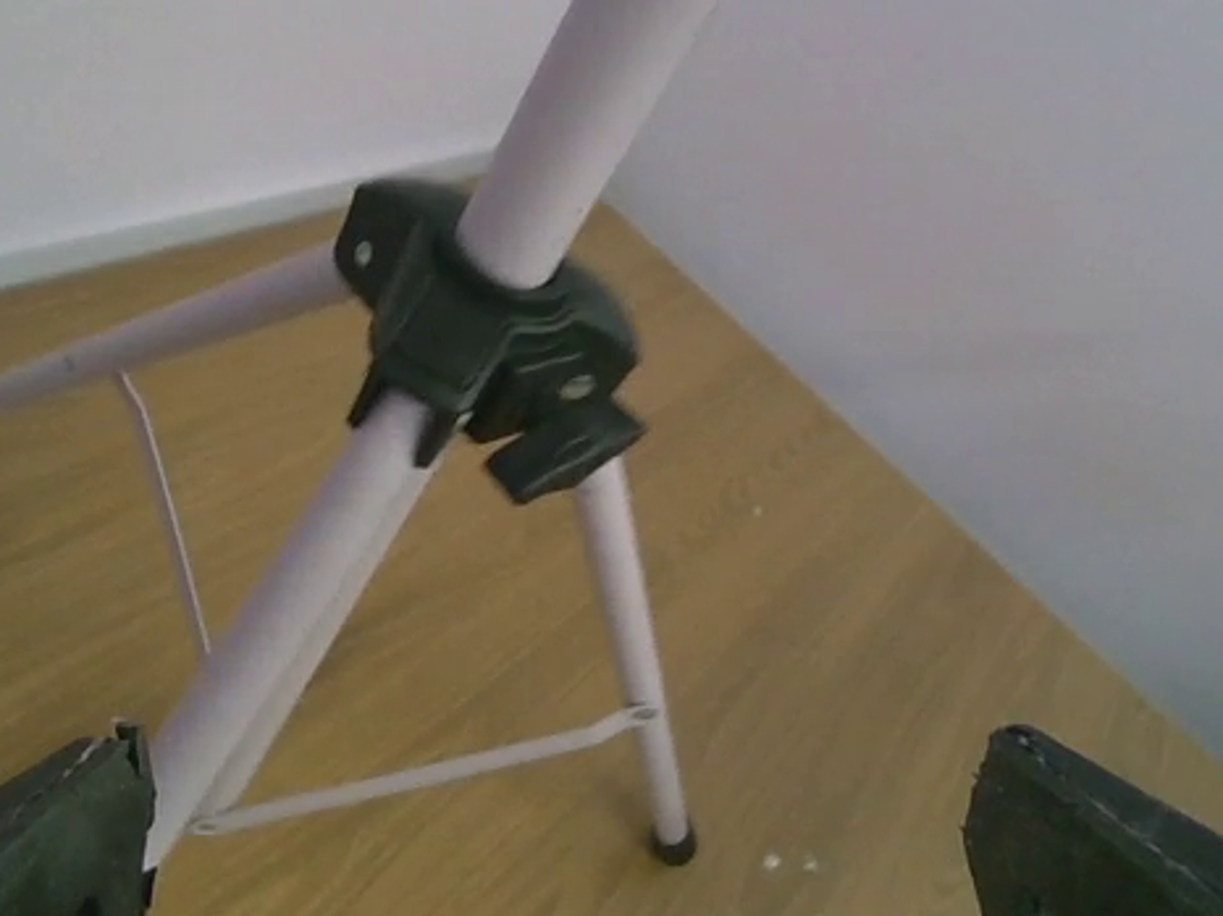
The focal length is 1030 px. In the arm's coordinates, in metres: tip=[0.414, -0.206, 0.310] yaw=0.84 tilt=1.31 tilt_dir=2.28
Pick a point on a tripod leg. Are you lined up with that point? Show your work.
Tripod leg: at (607, 513)
Spot straight below the gripper: below the picture
Offset right in the picture ≈ 0.050 m
Offset up in the picture ≈ 0.118 m
Picture right, in the arm's axes = (cos(yaw), sin(yaw)) = (cos(0.84), sin(0.84)) = (0.667, 0.745)
Picture up, in the arm's axes = (-sin(yaw), cos(yaw)) = (-0.745, 0.667)
Move = offset right * picture right + offset up * picture up = 0.050 * (0.667, 0.745) + 0.118 * (-0.745, 0.667) = (-0.055, 0.116) m
Goal = tip + move = (0.414, -0.206) + (-0.055, 0.116) = (0.359, -0.090) m
Length of the move = sqrt((-0.055)^2 + 0.116^2) = 0.128 m
Lined up (within 0.02 m)? 0.128 >= 0.02, so no
